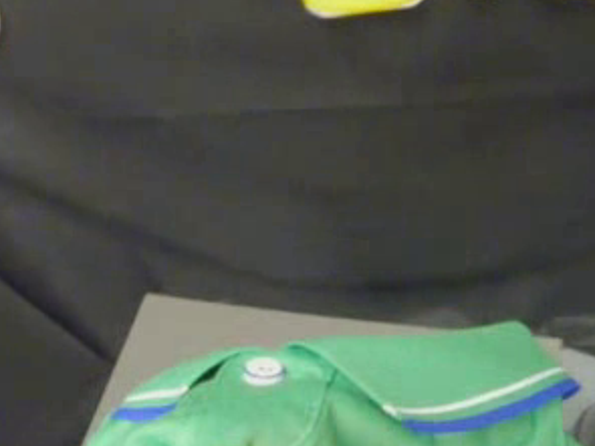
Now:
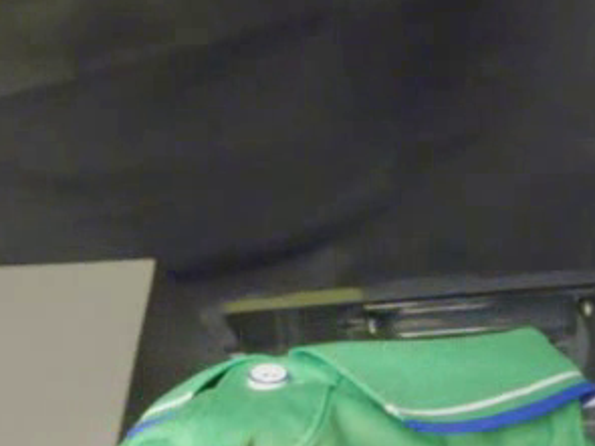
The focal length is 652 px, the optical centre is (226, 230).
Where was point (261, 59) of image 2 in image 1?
[593, 116]
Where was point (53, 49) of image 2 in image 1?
[393, 74]
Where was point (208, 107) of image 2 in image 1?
[523, 150]
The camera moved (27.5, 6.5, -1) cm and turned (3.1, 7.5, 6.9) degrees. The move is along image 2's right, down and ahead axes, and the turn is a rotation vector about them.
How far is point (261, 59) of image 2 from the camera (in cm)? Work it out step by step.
Same point in image 1: (593, 116)
Lens distortion: too large to triangulate
Estimated depth ≈ 71.8 cm
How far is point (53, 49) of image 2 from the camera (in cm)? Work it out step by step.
Same point in image 1: (393, 74)
Lens distortion: too large to triangulate
Estimated depth ≈ 69.4 cm
